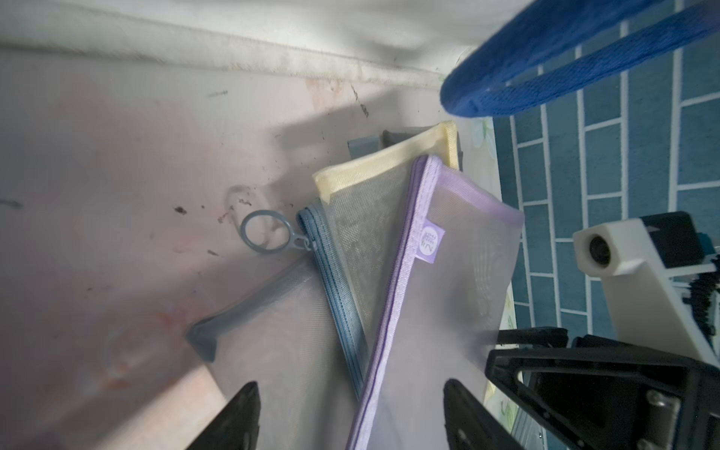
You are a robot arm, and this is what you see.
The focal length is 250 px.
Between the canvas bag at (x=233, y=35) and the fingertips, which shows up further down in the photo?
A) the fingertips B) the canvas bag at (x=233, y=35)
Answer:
A
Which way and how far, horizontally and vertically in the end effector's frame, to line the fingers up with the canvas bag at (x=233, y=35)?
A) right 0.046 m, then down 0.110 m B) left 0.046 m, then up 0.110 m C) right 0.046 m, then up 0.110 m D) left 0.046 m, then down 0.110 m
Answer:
B
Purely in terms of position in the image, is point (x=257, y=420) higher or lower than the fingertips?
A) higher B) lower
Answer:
B
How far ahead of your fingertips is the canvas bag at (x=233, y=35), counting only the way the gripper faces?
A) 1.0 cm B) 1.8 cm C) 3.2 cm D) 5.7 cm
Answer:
D
